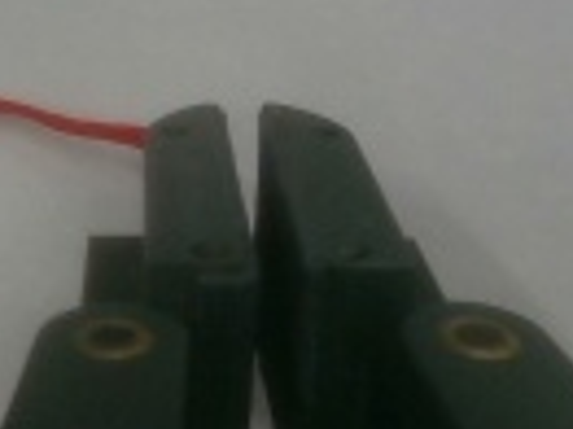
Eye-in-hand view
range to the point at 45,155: 126 mm
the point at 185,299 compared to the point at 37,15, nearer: The point at 185,299
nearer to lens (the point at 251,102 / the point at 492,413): The point at 492,413
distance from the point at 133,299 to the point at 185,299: 6 mm
